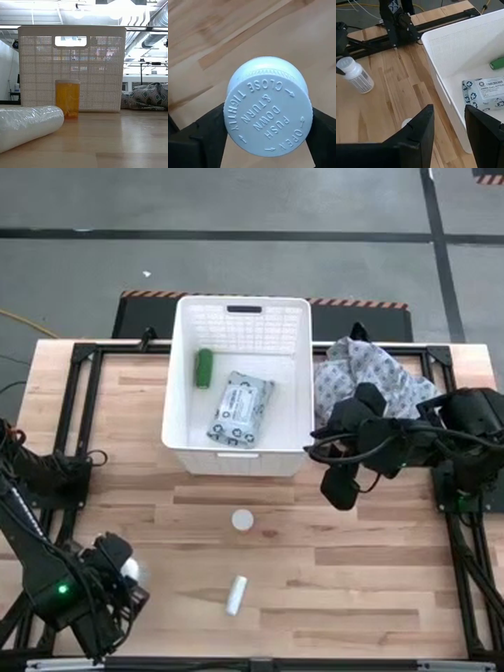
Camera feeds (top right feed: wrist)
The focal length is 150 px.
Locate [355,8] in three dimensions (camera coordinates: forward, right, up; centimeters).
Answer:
(233.7, -94.6, 112.1)

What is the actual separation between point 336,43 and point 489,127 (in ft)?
1.31

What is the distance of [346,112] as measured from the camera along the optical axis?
54.0 cm

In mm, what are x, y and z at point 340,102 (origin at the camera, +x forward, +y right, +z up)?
(565, -279, -67)

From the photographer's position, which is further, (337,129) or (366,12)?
(366,12)

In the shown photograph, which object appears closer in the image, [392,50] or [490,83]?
[490,83]

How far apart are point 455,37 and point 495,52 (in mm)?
211

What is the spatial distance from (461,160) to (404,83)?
318mm

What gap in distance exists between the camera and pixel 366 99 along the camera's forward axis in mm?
558

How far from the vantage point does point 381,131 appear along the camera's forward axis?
19.13 inches

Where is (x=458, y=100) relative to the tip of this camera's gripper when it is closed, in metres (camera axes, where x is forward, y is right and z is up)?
(0.391, 0.107, -0.037)

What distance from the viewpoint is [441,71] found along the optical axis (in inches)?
20.01

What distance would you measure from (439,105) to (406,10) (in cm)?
84.6

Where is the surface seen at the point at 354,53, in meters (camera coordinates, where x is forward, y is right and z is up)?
(0.674, -0.275, 0.128)

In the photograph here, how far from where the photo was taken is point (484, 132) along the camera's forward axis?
0.226 ft

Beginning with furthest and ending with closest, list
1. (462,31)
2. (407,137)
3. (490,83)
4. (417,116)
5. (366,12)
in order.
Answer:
(366,12), (490,83), (462,31), (417,116), (407,137)

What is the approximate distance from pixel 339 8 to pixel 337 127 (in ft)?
7.94

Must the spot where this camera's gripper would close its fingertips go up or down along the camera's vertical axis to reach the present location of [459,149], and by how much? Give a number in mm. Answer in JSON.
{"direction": "down", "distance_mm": 168}

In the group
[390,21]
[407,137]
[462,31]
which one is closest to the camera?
[407,137]

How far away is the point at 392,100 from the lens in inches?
21.26

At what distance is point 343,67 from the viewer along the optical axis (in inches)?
18.53

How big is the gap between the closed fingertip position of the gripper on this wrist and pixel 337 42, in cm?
36.5

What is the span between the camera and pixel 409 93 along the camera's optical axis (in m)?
0.55

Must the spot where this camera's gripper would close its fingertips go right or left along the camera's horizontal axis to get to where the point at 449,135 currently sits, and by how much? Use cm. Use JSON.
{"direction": "right", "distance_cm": 6.5}

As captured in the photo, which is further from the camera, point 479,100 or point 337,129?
point 337,129

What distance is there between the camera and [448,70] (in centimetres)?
52.0

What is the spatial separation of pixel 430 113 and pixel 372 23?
7.544 feet
